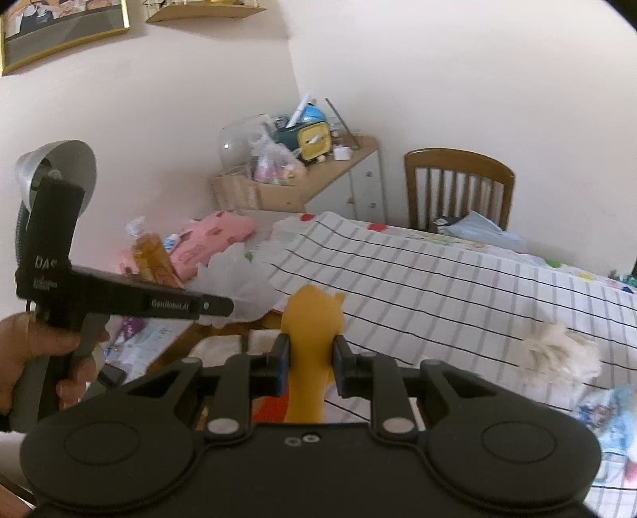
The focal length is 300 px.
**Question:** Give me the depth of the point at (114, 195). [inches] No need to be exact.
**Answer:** 26

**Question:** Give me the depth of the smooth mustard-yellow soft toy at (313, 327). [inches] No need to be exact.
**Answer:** 5

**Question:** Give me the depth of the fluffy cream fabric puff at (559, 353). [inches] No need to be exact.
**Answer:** 10

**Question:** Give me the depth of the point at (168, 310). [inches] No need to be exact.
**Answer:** 7

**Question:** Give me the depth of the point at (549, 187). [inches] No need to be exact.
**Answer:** 33

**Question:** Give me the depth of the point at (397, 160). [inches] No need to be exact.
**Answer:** 46

